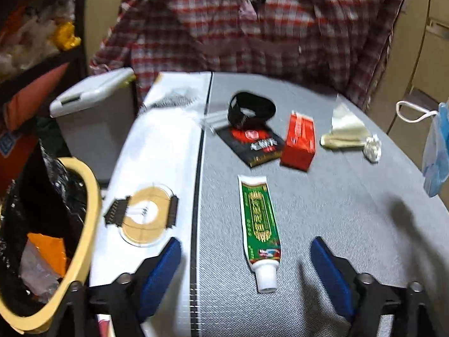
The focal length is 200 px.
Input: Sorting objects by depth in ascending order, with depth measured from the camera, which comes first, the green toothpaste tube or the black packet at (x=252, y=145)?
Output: the green toothpaste tube
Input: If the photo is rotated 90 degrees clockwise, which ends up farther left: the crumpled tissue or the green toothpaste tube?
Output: the green toothpaste tube
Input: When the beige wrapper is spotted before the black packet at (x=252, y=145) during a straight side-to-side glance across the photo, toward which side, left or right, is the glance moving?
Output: left
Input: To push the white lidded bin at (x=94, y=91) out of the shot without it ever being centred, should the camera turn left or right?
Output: right
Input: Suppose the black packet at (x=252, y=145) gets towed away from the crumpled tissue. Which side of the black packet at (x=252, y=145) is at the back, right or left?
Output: right
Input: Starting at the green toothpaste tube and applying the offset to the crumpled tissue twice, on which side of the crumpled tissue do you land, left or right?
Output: right
